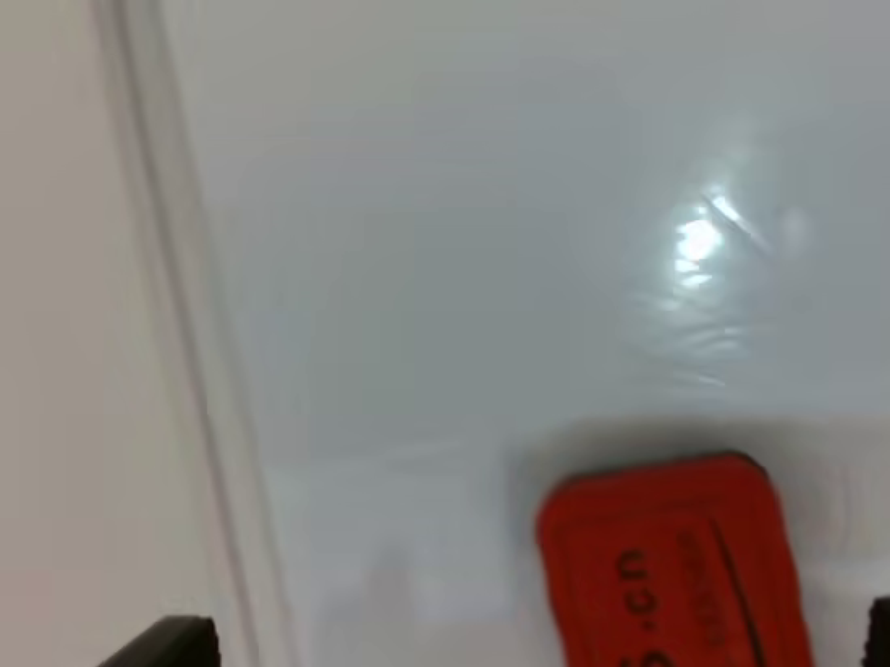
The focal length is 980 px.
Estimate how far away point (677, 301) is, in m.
0.22
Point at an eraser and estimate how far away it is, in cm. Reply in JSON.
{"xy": [688, 616], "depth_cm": 21.6}
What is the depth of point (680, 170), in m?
0.22
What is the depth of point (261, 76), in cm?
22.0
